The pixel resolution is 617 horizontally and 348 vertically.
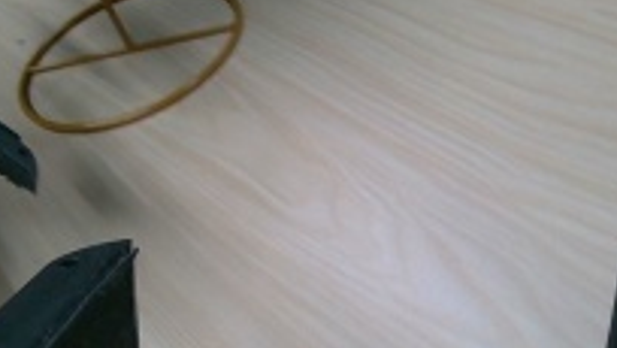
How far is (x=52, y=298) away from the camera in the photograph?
77 mm

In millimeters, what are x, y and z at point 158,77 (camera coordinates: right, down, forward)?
(-94, -60, 420)

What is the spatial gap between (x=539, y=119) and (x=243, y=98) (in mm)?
163

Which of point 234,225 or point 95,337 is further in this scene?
point 234,225

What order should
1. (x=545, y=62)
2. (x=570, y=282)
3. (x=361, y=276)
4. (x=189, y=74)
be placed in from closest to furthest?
(x=570, y=282) → (x=361, y=276) → (x=545, y=62) → (x=189, y=74)

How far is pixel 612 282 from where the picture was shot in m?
0.24

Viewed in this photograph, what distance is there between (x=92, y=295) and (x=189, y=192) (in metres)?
0.26

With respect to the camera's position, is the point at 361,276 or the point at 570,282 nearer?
the point at 570,282

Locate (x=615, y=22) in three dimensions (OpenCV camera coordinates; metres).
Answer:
(0.158, -0.077, 0.345)

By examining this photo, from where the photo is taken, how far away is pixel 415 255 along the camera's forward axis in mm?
274

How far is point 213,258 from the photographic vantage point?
11.92 inches

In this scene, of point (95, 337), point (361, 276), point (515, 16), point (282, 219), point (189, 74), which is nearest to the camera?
point (95, 337)

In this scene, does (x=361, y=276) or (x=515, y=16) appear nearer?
(x=361, y=276)

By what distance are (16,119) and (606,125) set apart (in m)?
0.35

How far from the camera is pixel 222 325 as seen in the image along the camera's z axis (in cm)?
27.5

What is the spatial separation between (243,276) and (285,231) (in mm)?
29

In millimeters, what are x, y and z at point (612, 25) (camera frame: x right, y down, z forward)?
(156, -75, 344)

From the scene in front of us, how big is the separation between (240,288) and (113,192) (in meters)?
0.11

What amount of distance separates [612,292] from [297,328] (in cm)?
12.1

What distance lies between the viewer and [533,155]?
29.6 centimetres

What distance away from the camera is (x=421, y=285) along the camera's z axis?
0.863ft

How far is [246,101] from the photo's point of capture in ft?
1.24

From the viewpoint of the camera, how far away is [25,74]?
46.1 centimetres
